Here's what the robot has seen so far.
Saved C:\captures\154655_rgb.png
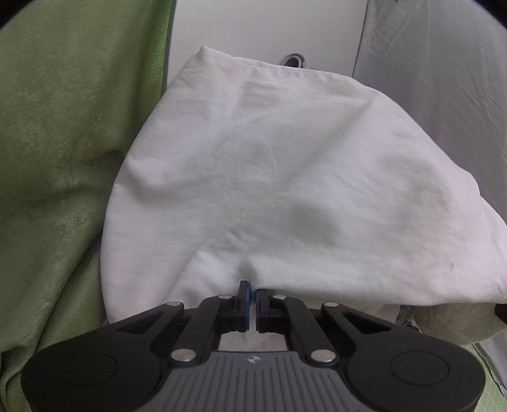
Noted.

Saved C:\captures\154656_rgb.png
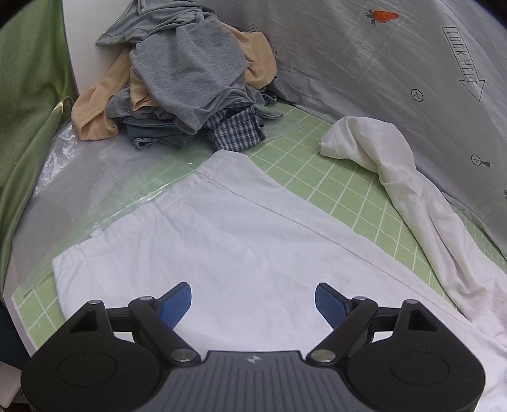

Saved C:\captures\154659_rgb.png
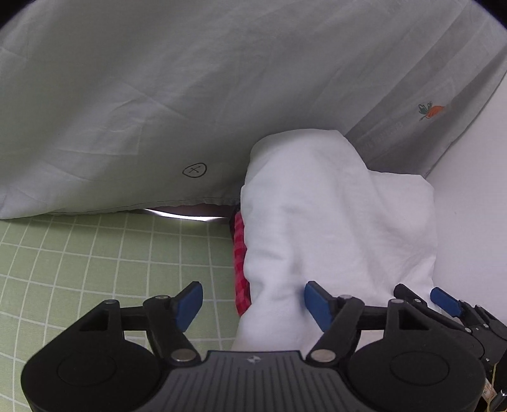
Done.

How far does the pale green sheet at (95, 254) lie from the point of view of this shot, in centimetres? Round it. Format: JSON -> {"value_cm": 19}
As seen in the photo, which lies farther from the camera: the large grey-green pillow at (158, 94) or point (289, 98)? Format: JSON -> {"value": "point (289, 98)"}
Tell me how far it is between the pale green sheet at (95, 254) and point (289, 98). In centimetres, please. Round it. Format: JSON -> {"value_cm": 24}
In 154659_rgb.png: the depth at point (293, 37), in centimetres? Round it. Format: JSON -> {"value_cm": 14}
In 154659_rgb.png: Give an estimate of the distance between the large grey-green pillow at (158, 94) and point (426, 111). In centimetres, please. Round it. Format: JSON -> {"value_cm": 32}
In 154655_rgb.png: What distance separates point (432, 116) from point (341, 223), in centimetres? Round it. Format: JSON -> {"value_cm": 40}
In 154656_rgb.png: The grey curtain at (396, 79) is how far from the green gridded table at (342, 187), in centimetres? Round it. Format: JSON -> {"value_cm": 28}
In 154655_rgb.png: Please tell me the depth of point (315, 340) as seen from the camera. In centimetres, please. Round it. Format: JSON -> {"value_cm": 7}
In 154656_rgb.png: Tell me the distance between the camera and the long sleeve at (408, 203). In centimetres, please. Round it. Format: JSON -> {"value_cm": 33}
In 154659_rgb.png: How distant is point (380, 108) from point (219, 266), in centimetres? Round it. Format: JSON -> {"value_cm": 25}
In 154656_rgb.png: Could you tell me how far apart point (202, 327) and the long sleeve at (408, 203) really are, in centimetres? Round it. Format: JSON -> {"value_cm": 36}
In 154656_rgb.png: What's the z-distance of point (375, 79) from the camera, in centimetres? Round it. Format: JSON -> {"value_cm": 38}
